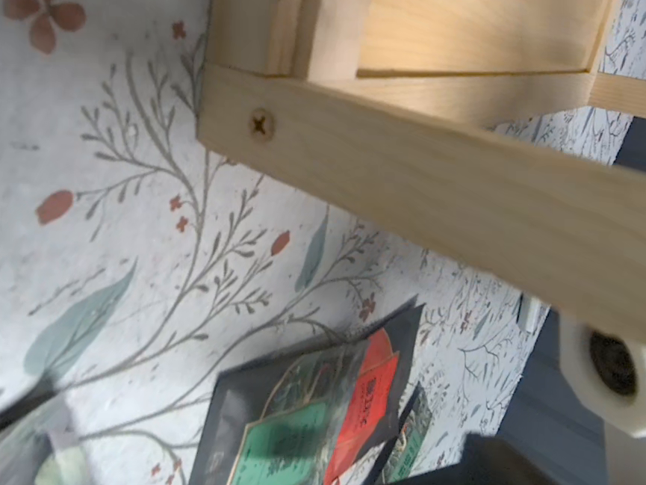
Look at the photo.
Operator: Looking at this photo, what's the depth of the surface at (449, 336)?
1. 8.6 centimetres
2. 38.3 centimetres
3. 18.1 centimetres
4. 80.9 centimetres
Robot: 2
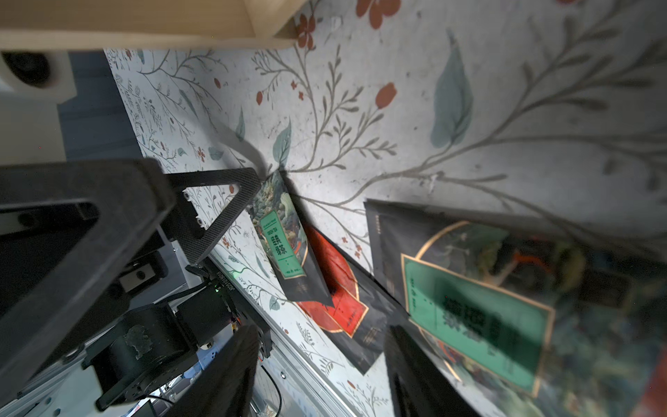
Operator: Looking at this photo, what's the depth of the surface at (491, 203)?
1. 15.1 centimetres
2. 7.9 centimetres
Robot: 2
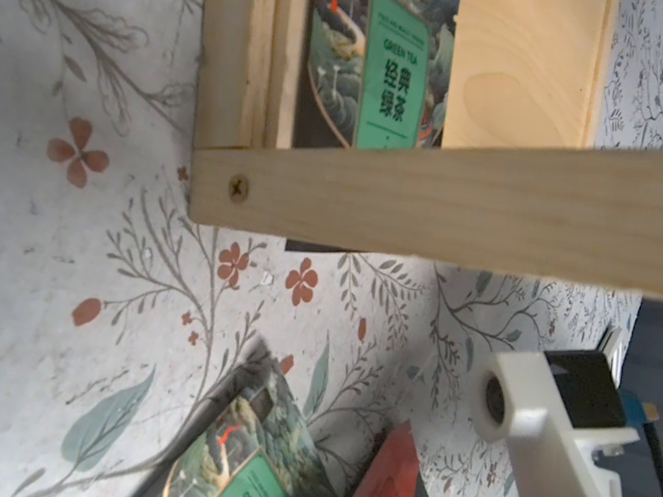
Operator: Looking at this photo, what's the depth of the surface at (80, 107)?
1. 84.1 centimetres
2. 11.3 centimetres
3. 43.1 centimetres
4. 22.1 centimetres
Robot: 2
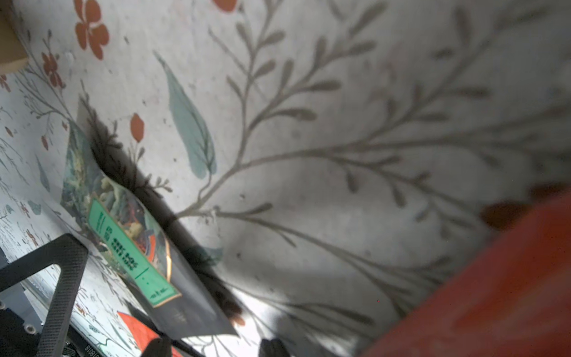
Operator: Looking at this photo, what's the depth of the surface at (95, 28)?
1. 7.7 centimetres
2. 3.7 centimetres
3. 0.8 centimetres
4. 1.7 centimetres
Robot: 1
